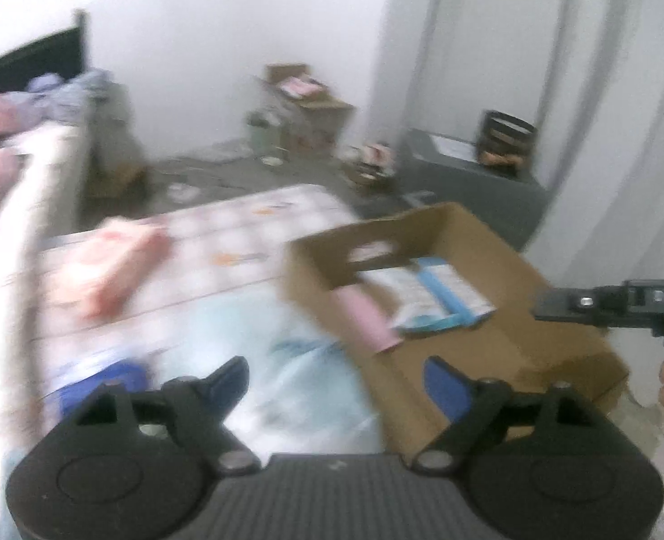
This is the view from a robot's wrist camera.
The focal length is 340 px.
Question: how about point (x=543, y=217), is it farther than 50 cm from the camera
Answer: yes

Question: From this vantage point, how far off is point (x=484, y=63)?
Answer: 117.8 cm

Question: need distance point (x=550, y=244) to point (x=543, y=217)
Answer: 11.3 cm

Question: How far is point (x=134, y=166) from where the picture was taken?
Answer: 130.3 cm

